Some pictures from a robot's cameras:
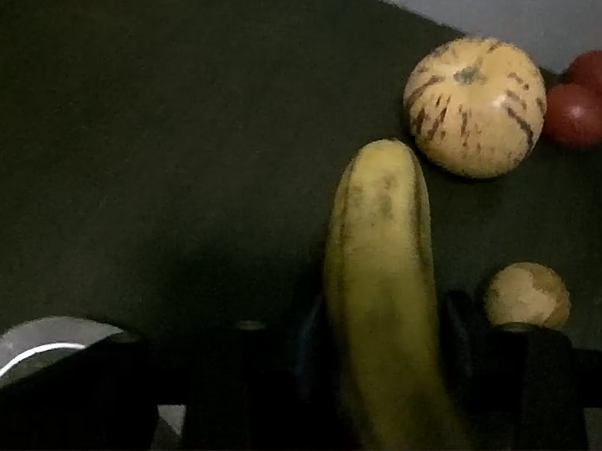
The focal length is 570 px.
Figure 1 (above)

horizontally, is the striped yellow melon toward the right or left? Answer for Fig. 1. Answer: Right.
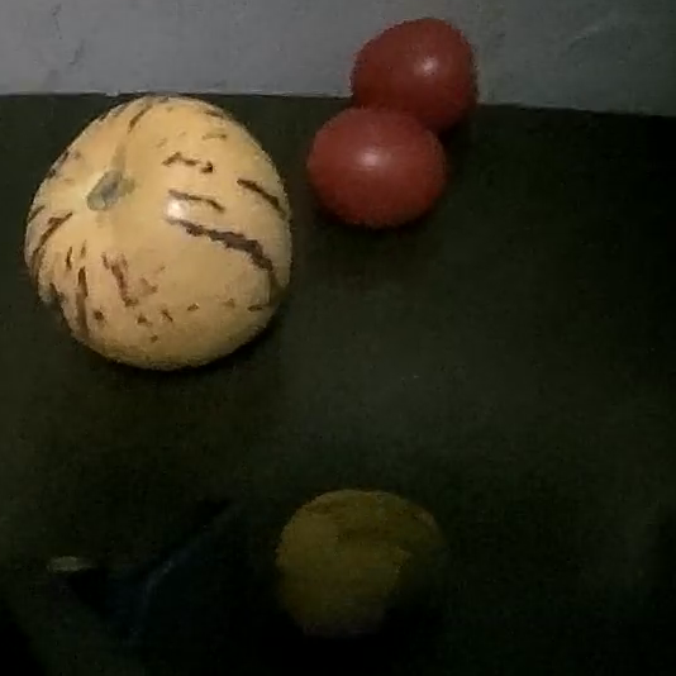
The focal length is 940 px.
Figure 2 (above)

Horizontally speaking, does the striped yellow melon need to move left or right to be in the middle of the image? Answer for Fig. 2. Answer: Right.
